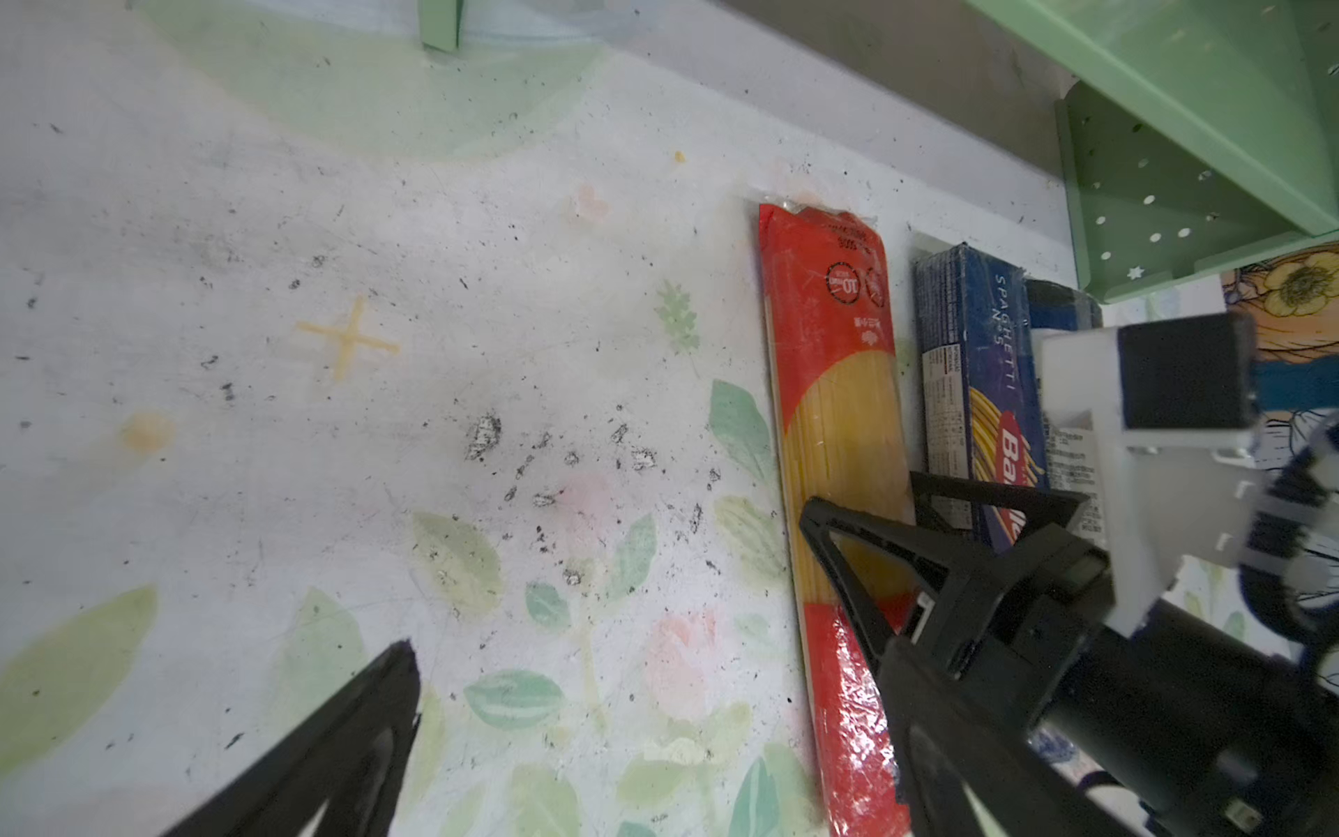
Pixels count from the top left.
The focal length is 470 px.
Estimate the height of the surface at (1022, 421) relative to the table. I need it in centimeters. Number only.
1.7
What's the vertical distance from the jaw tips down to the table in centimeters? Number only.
9.8
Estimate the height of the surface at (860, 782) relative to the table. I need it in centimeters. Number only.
1.6
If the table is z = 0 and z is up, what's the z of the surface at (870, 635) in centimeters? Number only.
4.3
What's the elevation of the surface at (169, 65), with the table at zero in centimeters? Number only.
0.0
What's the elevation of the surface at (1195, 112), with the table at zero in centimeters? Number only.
11.7
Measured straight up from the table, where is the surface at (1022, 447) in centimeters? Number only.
1.7
